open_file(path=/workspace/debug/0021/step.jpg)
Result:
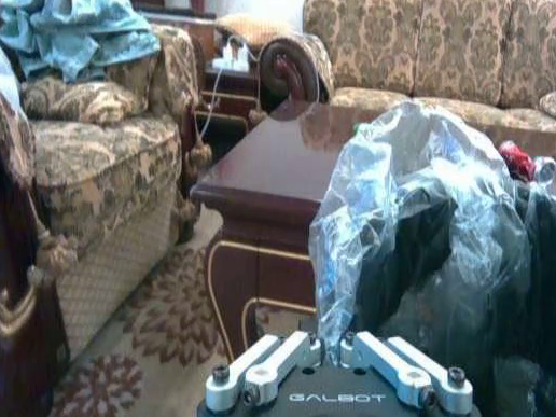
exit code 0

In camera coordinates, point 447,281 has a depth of 19.5 centimetres.
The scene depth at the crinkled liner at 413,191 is 19.8 centimetres.
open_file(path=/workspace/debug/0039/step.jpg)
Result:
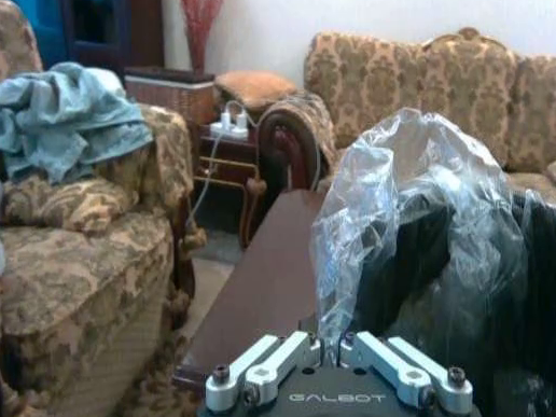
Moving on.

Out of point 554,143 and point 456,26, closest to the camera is point 554,143.
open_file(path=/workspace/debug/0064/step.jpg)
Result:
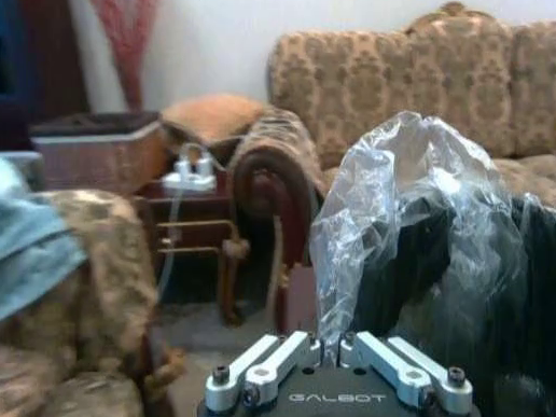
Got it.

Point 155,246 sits 106.5 centimetres from the camera.
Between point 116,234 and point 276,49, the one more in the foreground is point 116,234.
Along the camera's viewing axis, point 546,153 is 174.9 centimetres out.
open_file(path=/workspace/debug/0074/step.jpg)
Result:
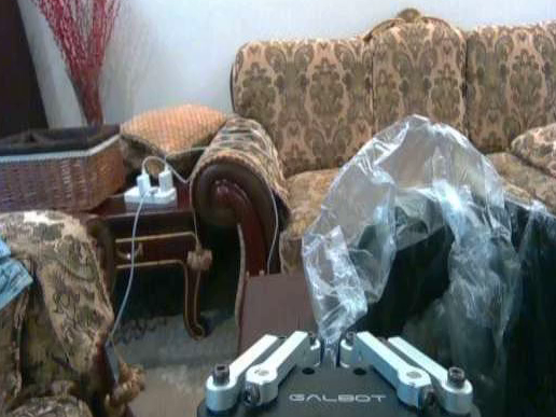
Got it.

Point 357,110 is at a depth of 187.7 centimetres.
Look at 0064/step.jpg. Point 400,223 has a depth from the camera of 19.7 centimetres.
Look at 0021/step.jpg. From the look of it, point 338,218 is 18.5 centimetres from the camera.
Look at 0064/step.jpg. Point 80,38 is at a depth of 212.1 centimetres.
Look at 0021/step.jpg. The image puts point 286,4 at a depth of 257.5 centimetres.
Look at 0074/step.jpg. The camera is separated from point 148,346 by 158.9 centimetres.
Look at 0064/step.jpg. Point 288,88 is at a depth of 183.2 centimetres.
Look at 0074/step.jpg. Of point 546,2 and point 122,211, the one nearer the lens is point 122,211.
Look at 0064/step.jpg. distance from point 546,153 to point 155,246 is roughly 195.4 centimetres
